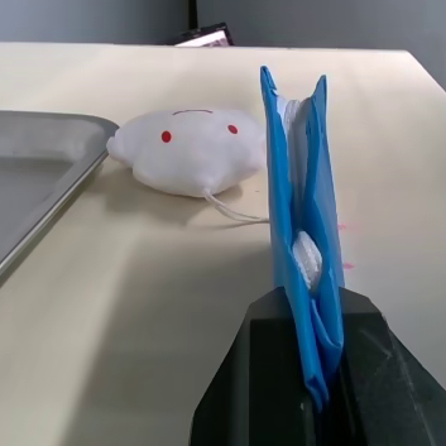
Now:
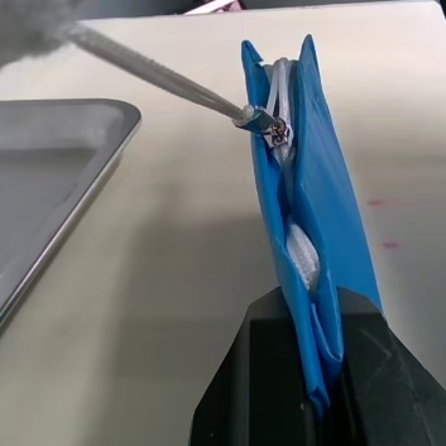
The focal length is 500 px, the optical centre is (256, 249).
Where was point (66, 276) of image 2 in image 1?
[34, 276]
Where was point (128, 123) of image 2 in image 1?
[106, 139]
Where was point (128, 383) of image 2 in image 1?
[85, 377]
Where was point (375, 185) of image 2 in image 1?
[339, 212]
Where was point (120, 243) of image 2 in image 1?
[90, 249]
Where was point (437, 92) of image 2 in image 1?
[404, 134]
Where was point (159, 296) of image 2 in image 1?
[124, 300]
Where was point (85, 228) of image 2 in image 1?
[57, 234]
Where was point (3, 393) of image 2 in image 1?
out of view
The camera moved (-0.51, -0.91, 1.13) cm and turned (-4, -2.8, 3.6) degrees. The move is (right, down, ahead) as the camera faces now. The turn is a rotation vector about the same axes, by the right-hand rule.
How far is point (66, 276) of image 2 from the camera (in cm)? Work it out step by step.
Match in image 1: (34, 276)
Lens distortion: small
Corrected for the turn = (34, 276) rotated by (4, 2.8, -3.6) degrees = (64, 254)
Parallax in y = 254 − 276 = -22 px
Pixels from centre = 254 − 249 = 5 px
Depth = (focal length × move down − pixels from centre × move ahead) ÷ parallax = (500 × (-0.91) − 5 × 1.13) ÷ (-22) = (-455 − 5.65) ÷ (-22) = -460.65 ÷ (-22) = 20.9 cm
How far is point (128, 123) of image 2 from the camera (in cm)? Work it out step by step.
Match in image 1: (106, 139)
Lens distortion: small
Corrected for the turn = (106, 139) rotated by (4, 2.8, -3.6) degrees = (122, 113)
Parallax in y = 113 − 123 = -10 px
Pixels from centre = 113 − 249 = -136 px
Depth = (focal length × move down − pixels from centre × move ahead) ÷ parallax = (500 × (-0.91) − (-136) × 1.13) ÷ (-10) = (-455 − (-153.68)) ÷ (-10) = -301.32 ÷ (-10) = 30.1 cm
